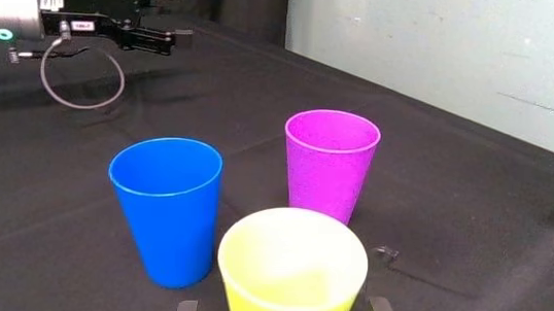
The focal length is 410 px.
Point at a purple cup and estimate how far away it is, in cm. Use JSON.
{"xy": [346, 138], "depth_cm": 30.3}
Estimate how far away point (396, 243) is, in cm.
30.4
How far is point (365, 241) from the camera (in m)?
0.305
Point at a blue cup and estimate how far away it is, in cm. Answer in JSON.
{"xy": [165, 178], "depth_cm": 26.7}
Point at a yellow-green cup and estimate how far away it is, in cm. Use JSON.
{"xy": [292, 266], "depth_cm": 20.7}
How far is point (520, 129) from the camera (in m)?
0.683
